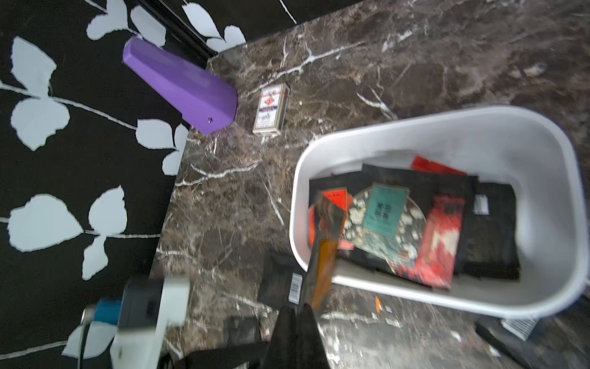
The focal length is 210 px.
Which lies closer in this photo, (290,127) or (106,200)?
(290,127)

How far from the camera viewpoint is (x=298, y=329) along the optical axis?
73mm

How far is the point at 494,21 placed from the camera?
0.883ft

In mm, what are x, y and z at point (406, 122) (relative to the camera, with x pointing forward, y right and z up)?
(232, 121, 62)

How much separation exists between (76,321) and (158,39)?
626 millimetres

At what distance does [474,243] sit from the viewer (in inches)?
8.32

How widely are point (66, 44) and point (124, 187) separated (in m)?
0.271

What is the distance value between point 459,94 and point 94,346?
32.54 inches

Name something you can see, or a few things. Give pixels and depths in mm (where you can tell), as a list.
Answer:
- orange-ish tea bag (323, 258)
- box (451, 128): 223 mm

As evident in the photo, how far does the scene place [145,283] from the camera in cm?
15.6

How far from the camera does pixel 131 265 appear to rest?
513mm

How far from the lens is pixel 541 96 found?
0.757 feet

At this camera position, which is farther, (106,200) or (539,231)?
(106,200)

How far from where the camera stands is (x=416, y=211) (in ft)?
0.689

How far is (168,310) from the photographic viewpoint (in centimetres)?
15.5

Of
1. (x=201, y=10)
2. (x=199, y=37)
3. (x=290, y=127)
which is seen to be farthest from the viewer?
(x=199, y=37)

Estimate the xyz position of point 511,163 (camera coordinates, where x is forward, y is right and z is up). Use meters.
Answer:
(0.222, 0.224, 0.020)

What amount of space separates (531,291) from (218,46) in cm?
71.2
